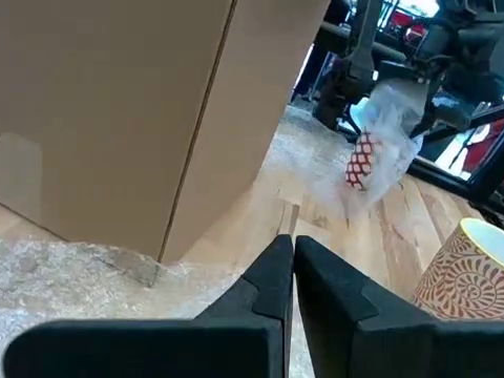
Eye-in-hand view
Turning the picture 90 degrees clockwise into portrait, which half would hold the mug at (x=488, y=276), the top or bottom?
bottom
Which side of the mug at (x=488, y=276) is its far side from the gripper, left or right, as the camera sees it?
right
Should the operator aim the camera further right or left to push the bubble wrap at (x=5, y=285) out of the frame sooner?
right
